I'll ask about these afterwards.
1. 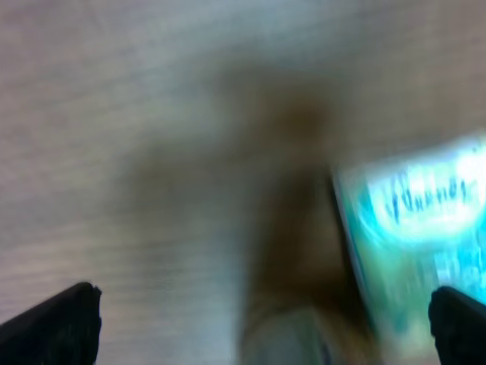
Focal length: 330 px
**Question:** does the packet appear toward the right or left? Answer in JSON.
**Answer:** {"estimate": "right"}

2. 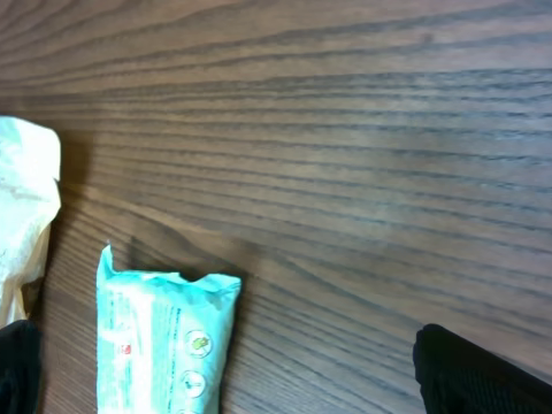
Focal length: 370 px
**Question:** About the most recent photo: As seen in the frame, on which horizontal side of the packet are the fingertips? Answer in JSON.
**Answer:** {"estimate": "right"}

